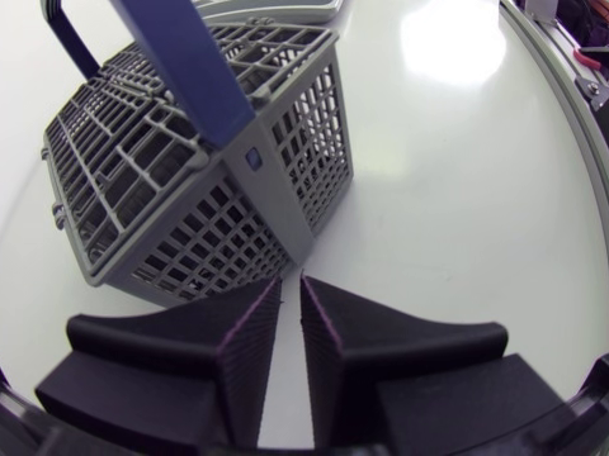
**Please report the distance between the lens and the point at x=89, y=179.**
10.3 cm

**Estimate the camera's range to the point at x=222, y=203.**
11.6 cm

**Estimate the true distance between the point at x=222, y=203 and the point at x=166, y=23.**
7.5 cm

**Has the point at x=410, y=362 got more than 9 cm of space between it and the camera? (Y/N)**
N

